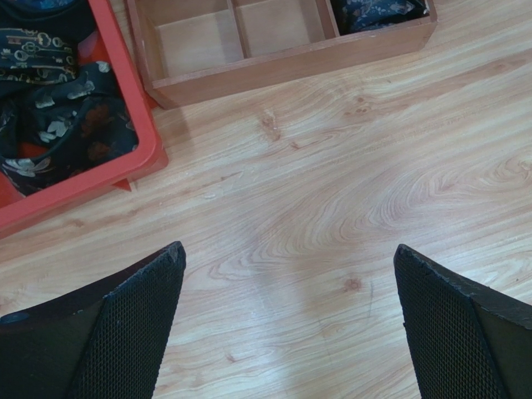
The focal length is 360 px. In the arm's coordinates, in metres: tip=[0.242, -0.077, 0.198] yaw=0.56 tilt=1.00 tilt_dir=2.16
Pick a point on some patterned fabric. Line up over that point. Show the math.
Patterned fabric: pixel (370, 18)
Spot straight below the gripper: (299, 248)
Gap right in the image ≈ 0.063 m
Gap up in the image ≈ 0.205 m
Image right, in the arm's axes = (cos(yaw), sin(yaw)) = (cos(0.56), sin(0.56)) = (0.847, 0.531)
Image up, in the arm's axes = (-sin(yaw), cos(yaw)) = (-0.531, 0.847)
Move = gap right × image right + gap up × image up = 0.063 × (0.847, 0.531) + 0.205 × (-0.531, 0.847) = (-0.055, 0.207) m
New position = tip + move = (0.242, -0.077) + (-0.055, 0.207) = (0.187, 0.130) m
Length of the move = √((-0.055)² + 0.207²) = 0.214 m
Lined up before moving (within 0.02 m)? 0.214 ≥ 0.02, so no
